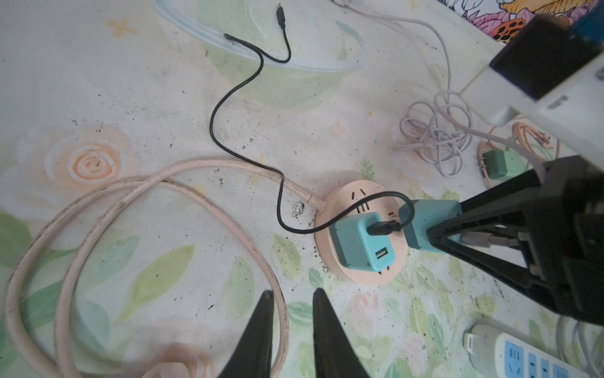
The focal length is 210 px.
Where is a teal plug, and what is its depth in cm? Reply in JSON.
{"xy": [366, 252], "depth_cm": 16.3}
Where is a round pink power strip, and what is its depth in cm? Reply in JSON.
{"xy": [349, 193], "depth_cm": 21.9}
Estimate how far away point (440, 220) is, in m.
0.178
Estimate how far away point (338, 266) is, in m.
0.199
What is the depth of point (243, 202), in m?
0.211
